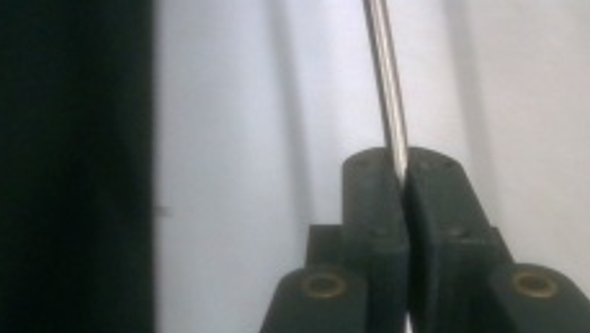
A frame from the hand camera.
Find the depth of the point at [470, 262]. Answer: 0.070 metres.
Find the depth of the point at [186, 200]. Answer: 0.154 metres.
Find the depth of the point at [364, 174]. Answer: 0.091 metres.
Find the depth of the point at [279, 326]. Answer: 0.061 metres.
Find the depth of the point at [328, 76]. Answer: 0.161 metres.
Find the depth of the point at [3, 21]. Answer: 0.199 metres.
